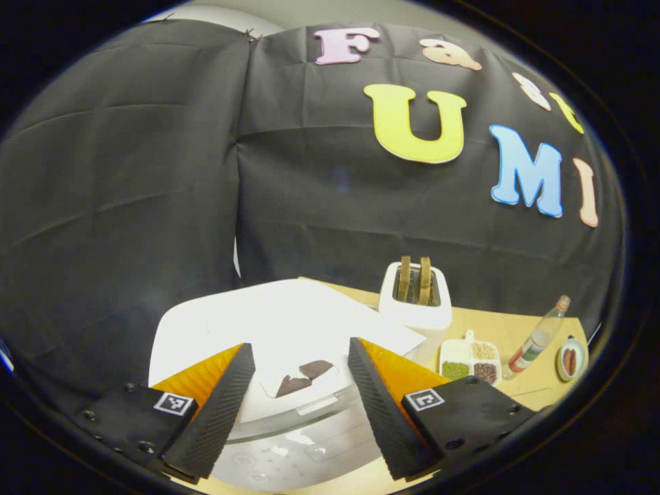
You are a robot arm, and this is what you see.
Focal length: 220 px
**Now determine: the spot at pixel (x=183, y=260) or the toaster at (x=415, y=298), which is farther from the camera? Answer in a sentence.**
Given the spot at pixel (x=183, y=260) and the toaster at (x=415, y=298), the farther one from the lens is the spot at pixel (x=183, y=260).

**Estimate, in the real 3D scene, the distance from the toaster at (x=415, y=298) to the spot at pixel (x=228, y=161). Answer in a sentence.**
As the crow flies, the toaster at (x=415, y=298) to the spot at pixel (x=228, y=161) is 86.8 centimeters.

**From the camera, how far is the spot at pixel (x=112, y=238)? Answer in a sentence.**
The spot at pixel (x=112, y=238) is at a depth of 43.4 centimeters.

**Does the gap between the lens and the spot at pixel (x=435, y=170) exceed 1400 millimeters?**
no

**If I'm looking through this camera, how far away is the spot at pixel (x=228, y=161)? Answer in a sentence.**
The z-distance from the camera to the spot at pixel (x=228, y=161) is 78.0 centimeters.

